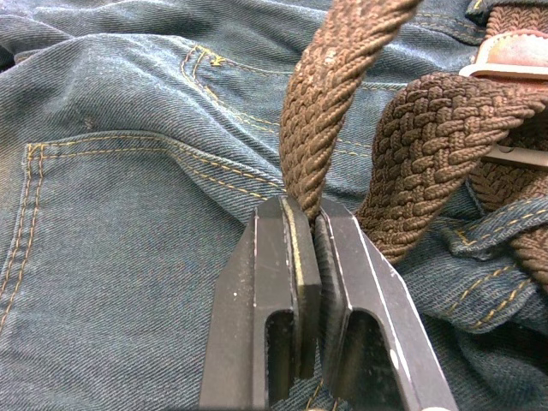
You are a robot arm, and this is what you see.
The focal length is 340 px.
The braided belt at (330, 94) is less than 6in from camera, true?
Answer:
Yes.
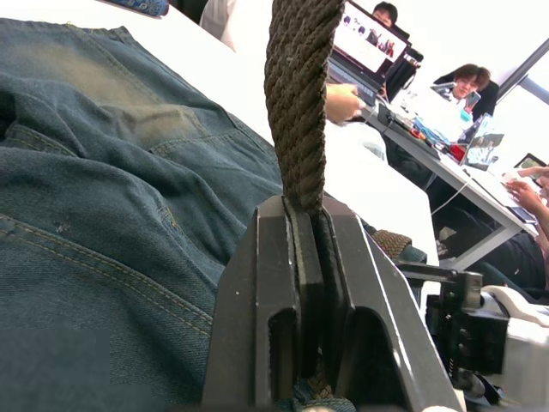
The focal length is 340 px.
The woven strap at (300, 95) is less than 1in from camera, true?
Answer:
No.
